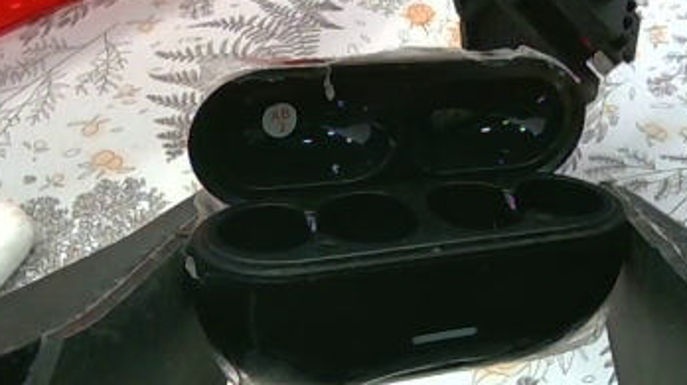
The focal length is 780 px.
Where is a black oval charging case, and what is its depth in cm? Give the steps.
Position in the image: (399, 237)
Endpoints: (189, 250), (574, 179)
Span in the image = sqrt((574 - 189)**2 + (250 - 179)**2) = 391 px
Actual span ~ 6.2 cm
Distance from the camera = focal length * actual span / span in the image = 780 * 6.2 / 391 = 12.4 cm
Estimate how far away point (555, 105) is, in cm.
13.2
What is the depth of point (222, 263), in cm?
10.4
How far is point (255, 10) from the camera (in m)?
0.502
